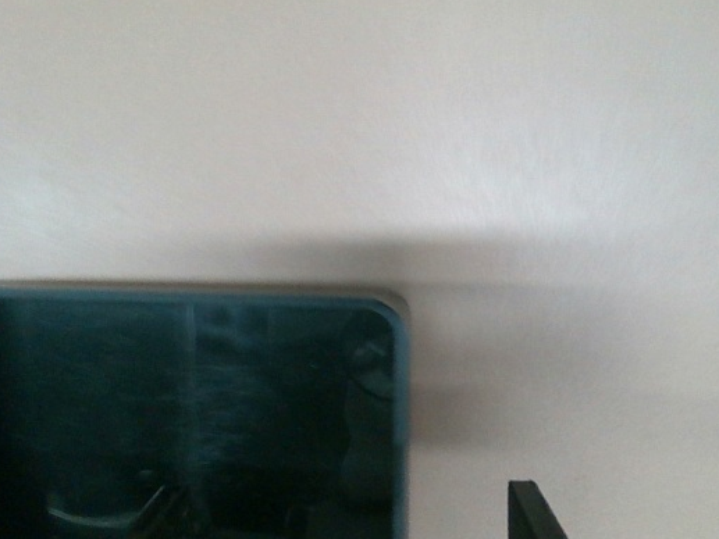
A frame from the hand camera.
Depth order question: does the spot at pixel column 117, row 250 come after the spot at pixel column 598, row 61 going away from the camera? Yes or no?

Yes.

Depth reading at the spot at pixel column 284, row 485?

Roughly 11.7 inches.

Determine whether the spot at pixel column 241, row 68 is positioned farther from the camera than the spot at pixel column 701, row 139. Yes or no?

Yes.

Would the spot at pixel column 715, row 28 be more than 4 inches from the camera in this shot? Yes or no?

Yes.

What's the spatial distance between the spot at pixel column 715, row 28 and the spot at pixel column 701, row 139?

That's roughly 2.0 inches.

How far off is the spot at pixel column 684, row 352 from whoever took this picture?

That's 10.0 inches.

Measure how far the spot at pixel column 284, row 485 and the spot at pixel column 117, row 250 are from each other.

Estimated: 6.4 inches.

